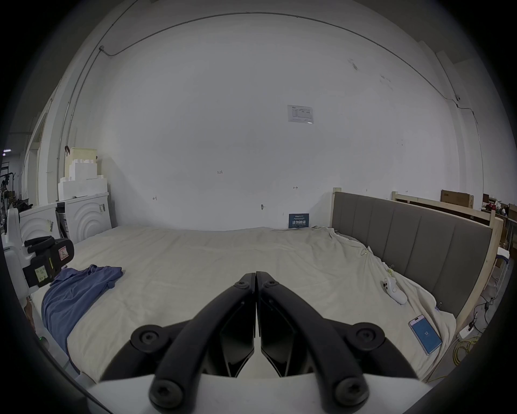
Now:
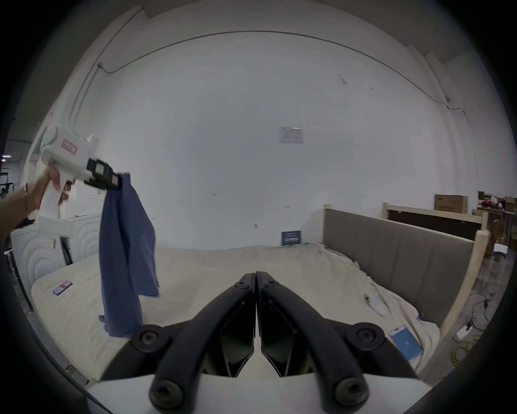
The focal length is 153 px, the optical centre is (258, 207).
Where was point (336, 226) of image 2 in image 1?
[347, 209]
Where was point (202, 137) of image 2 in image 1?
[207, 114]
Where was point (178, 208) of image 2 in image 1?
[180, 187]
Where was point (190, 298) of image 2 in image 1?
[191, 282]
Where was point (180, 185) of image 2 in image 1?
[183, 163]
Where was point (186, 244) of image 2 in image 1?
[187, 225]
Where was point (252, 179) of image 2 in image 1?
[259, 158]
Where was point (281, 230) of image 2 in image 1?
[289, 212]
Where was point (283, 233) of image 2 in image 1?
[290, 215]
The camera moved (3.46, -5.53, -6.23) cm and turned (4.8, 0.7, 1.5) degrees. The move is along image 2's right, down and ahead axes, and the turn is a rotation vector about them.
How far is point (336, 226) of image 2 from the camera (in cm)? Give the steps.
Match in image 1: (347, 209)
Lens distortion: too large to triangulate
Estimated depth ≈ 96.9 cm
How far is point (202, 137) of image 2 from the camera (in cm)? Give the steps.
Match in image 1: (207, 114)
Lens distortion: too large to triangulate
Estimated depth ≈ 119.0 cm
